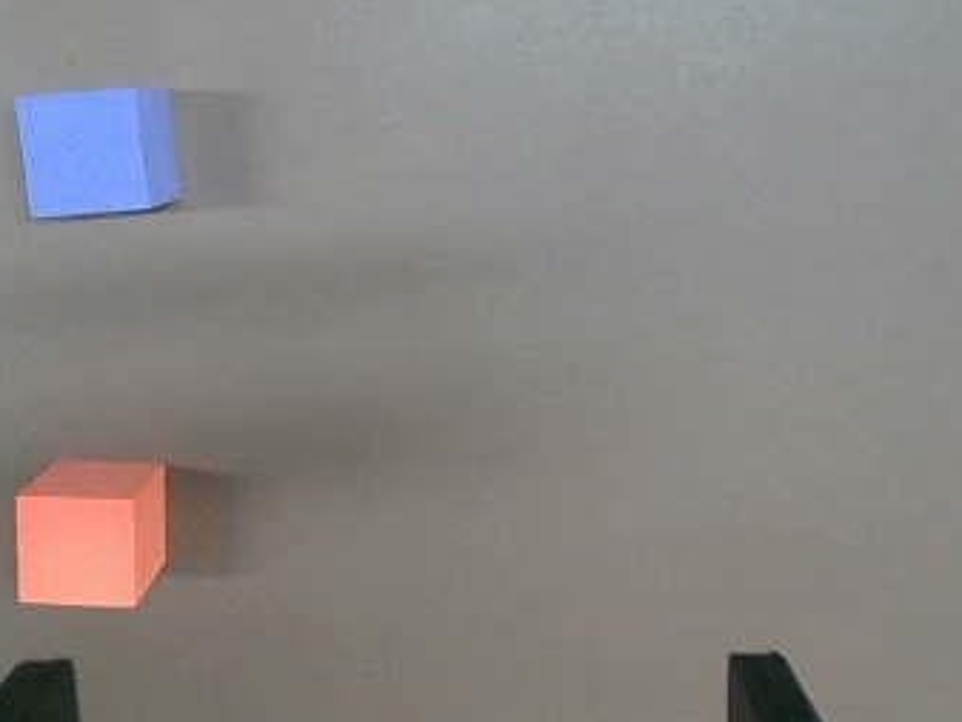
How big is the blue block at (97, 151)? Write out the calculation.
Actual size ≈ 7.2 cm
Endpoints: (23, 157), (171, 147)
Size in pixels = √((171 - 23)² + (157 - 147)²) = 148 px
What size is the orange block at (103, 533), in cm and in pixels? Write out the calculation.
Actual size ≈ 7.8 cm
Endpoints: (18, 533), (166, 533)
Size in pixels = 166 - 18 = 148 px
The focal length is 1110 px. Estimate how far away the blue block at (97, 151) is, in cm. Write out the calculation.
Depth = focal length × actual size / size in pixels = 1110 × 7.2 / 148 = 54.0 cm
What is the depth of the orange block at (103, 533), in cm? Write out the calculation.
Depth = focal length × actual size / size in pixels = 1110 × 7.8 / 148 = 58.5 cm
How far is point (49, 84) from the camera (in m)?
0.592
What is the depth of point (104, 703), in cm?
65.1
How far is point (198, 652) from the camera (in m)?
0.645
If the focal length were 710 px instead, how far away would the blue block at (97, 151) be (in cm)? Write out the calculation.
Depth = focal length × actual size / size in pixels = 710 × 7.2 / 148 = 34.5 cm
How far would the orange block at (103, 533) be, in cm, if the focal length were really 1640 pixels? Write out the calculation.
Depth = focal length × actual size / size in pixels = 1640 × 7.8 / 148 = 86.4 cm
